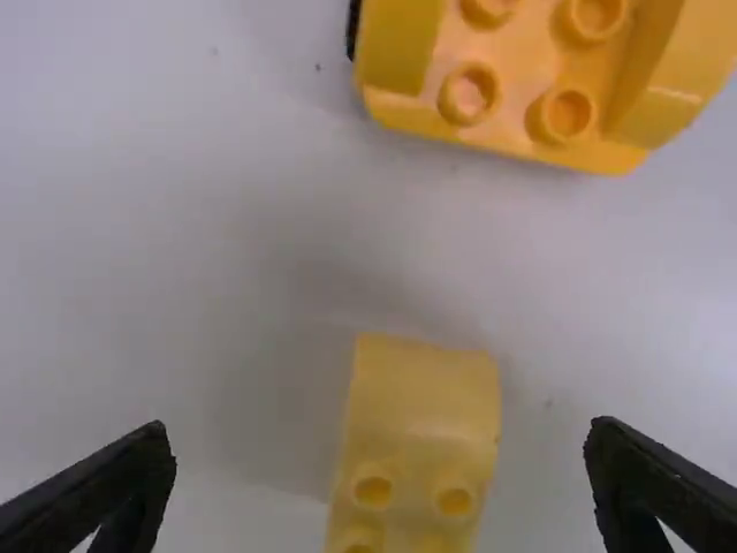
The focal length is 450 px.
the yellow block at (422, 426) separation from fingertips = 1.5 cm
